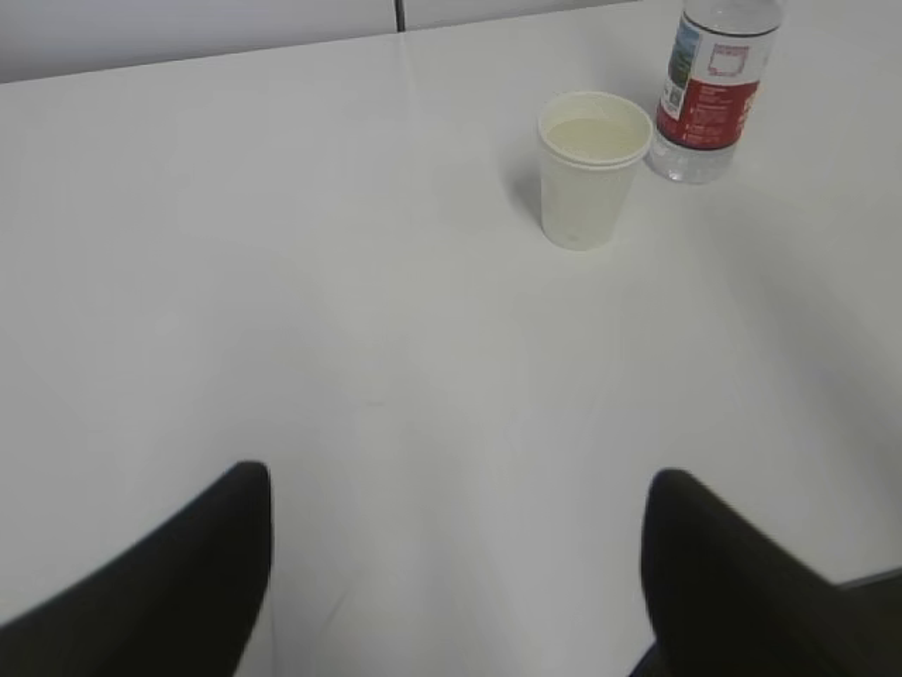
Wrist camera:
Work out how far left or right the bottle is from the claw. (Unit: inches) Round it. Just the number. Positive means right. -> +7
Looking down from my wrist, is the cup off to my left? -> No
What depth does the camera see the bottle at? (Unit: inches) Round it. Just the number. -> 19
